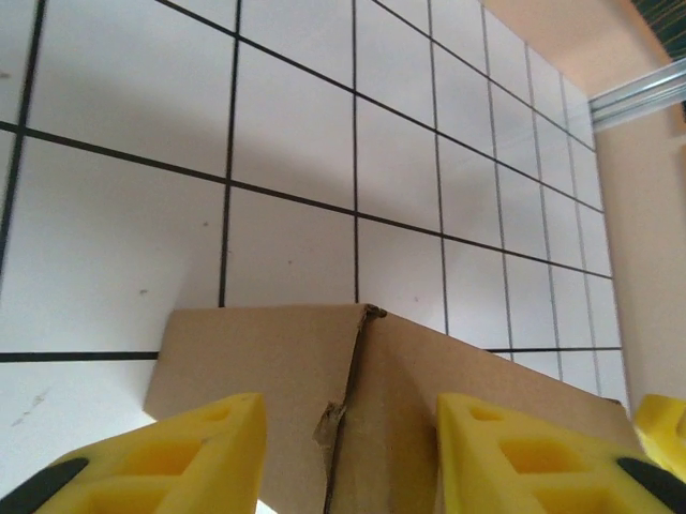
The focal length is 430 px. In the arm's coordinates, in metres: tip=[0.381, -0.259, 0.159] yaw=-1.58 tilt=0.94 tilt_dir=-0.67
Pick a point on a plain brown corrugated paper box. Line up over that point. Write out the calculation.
Plain brown corrugated paper box: at (315, 359)
Where the gripper would land: (328, 410)
Offset right in the picture ≈ 0.006 m (measured in the arm's xy plane; from this camera angle, the point appears left of the landing spot)
Offset up in the picture ≈ 0.012 m
Picture right, in the arm's axes = (cos(yaw), sin(yaw)) = (cos(-1.58), sin(-1.58)) = (-0.009, -1.000)
Picture up, in the arm's axes = (-sin(yaw), cos(yaw)) = (1.000, -0.009)
Move = offset right * picture right + offset up * picture up = 0.006 * (-0.009, -1.000) + 0.012 * (1.000, -0.009) = (0.012, -0.006) m
Target = tip + move = (0.381, -0.259) + (0.012, -0.006) = (0.393, -0.265) m
Length of the move = sqrt(0.012^2 + (-0.006)^2) = 0.013 m
Lined up to begin with (within 0.02 m)? 0.013 < 0.02, so yes
